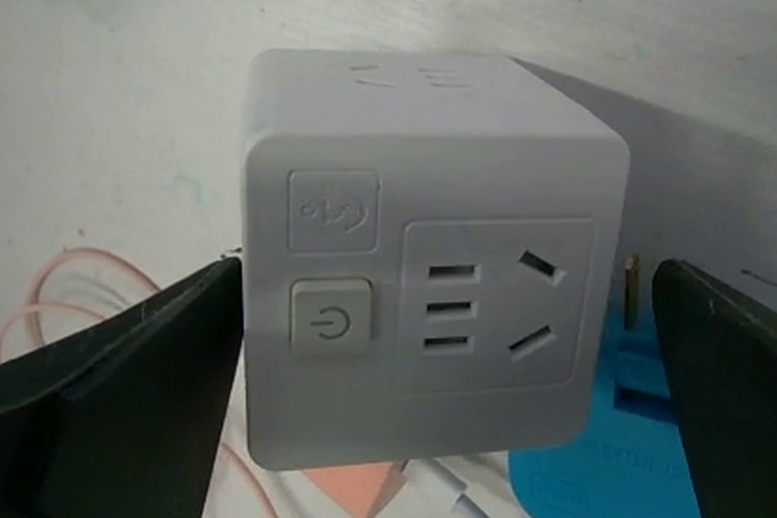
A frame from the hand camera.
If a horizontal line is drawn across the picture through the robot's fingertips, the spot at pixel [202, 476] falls below it.
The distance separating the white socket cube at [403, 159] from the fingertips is 0.049 m.
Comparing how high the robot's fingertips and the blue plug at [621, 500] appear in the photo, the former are higher.
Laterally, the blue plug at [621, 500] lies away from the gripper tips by 0.038 m to the right.
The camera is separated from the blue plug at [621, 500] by 0.166 m.
